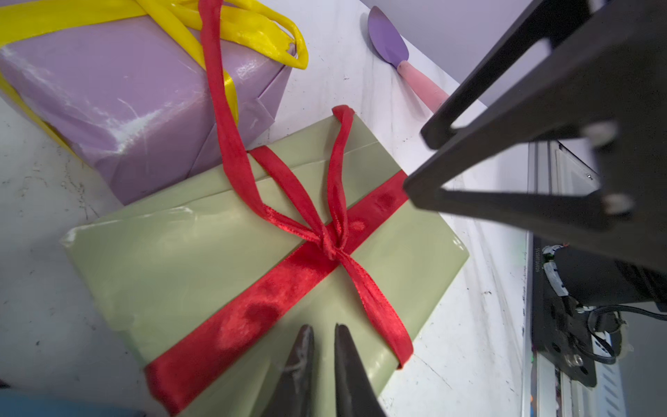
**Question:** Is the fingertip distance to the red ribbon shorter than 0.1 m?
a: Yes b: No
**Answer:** a

